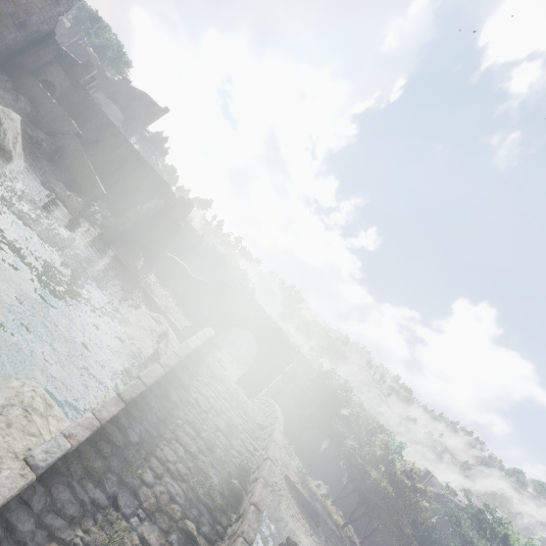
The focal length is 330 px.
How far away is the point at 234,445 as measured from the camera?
29.9ft

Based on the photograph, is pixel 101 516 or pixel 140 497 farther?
pixel 140 497

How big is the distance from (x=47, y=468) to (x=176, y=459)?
291 centimetres

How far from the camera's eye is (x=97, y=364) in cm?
1475

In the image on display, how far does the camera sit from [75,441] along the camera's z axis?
17.5ft

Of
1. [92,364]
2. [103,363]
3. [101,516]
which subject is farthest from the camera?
[103,363]

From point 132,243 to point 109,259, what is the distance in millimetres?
5971

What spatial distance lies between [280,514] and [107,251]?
2152cm

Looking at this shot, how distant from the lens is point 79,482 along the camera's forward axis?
221 inches

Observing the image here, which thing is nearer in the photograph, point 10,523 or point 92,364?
point 10,523

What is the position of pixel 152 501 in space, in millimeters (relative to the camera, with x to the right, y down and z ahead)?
(-2340, 4386, 6418)

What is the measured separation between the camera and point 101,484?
589 cm

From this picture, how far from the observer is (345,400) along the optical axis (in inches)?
1305

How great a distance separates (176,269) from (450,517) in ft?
119

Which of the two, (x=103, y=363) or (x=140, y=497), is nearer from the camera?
(x=140, y=497)

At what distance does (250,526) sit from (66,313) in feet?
43.9

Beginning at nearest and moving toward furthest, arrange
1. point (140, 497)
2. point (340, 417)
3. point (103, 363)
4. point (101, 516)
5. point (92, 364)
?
point (101, 516) < point (140, 497) < point (92, 364) < point (103, 363) < point (340, 417)

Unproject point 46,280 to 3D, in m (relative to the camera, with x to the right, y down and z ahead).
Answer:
(-11.72, 0.34, 16.42)

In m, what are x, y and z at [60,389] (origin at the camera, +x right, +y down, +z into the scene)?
(-7.26, 3.94, 11.04)

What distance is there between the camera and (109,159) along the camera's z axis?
124 ft

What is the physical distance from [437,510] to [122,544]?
36.5 metres

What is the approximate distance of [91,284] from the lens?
20508 mm

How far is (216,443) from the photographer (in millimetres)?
8644
